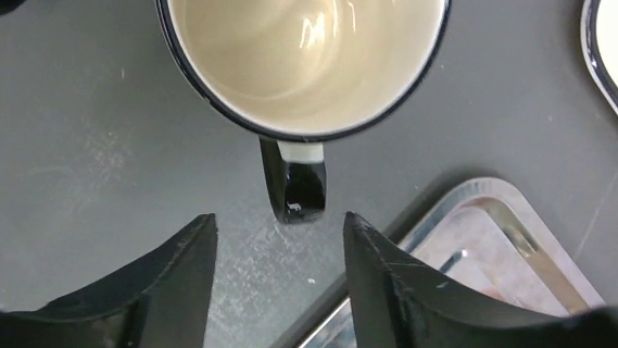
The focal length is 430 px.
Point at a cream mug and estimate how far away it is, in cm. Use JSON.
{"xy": [303, 7], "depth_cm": 19.6}
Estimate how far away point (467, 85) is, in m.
0.232
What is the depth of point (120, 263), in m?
0.209
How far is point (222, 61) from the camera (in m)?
0.198
